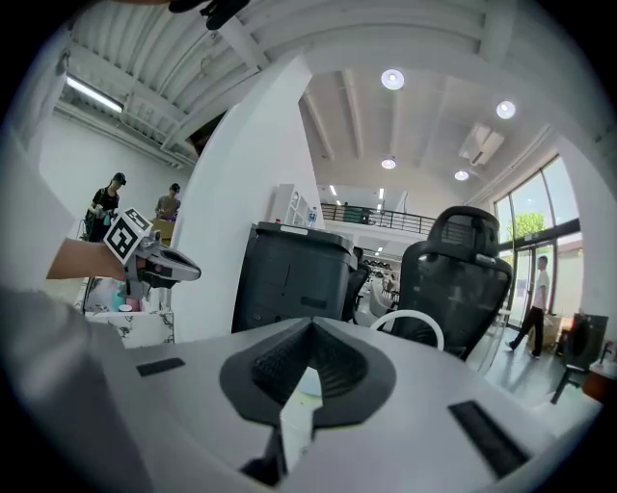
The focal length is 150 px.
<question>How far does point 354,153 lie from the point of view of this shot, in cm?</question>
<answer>I'd say 531.5 cm.</answer>
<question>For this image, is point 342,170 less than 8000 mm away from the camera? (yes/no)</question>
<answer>Yes.</answer>
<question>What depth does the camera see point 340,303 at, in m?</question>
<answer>It's about 0.673 m away.</answer>
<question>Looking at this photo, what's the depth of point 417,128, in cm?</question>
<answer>Close to 315.0 cm.</answer>
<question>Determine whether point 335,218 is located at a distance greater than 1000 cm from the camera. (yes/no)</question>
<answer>No.</answer>
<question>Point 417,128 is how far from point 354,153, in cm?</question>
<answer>Best guess: 265.6 cm.</answer>
